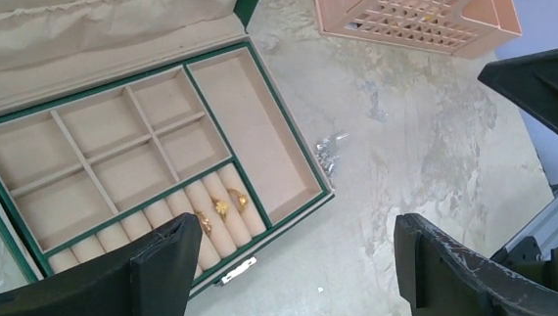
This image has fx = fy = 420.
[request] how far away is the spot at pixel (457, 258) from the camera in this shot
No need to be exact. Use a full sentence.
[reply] The distance between the lens and the spot at pixel (457, 258) is 10 cm.
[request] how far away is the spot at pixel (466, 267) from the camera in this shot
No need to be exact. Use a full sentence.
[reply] The distance between the lens and the spot at pixel (466, 267) is 9 cm.
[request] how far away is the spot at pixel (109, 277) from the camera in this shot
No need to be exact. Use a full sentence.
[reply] The distance between the lens and the spot at pixel (109, 277) is 9 cm.
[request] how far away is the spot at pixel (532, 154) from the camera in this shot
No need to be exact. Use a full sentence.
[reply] The distance between the lens and the spot at pixel (532, 154) is 70 cm.
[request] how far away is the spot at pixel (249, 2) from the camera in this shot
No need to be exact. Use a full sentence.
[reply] The distance between the lens and the spot at pixel (249, 2) is 36 cm.
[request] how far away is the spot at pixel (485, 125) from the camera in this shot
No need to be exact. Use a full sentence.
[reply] The distance between the lens and the spot at pixel (485, 125) is 64 cm.
